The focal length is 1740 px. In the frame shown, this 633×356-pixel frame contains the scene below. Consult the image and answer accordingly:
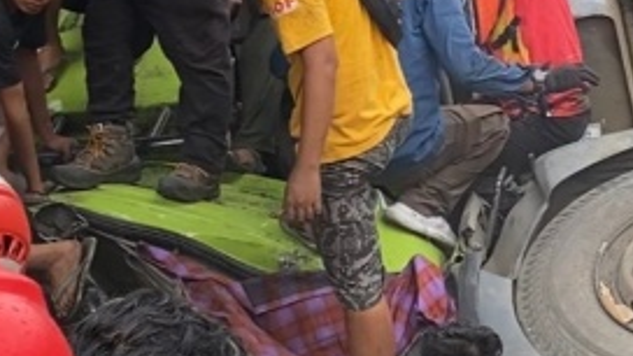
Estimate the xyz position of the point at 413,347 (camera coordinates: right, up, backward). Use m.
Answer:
(0.27, -0.48, -4.93)

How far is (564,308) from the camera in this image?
17.7ft

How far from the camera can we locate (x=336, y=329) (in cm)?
480

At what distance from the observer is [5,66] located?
4807 millimetres

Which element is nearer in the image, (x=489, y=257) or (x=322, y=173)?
(x=322, y=173)

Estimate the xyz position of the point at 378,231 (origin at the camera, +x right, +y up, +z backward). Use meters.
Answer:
(0.17, -0.15, -4.89)

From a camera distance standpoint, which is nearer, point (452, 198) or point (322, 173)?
point (322, 173)

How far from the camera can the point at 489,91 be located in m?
5.44

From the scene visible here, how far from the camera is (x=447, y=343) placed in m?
3.85

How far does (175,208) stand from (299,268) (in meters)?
0.42

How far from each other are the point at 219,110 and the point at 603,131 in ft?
7.39

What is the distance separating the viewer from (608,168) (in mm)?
6070

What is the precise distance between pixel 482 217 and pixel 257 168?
0.76 metres

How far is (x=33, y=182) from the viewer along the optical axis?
16.2 ft

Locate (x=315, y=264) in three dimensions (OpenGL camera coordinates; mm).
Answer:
(-3, -239, -4861)

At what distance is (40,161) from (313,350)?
106 cm

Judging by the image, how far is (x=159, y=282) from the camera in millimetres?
4684

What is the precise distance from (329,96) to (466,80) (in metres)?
1.05

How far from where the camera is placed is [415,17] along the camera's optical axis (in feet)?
17.2

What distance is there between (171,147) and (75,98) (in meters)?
0.51

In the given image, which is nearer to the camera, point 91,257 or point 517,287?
point 91,257
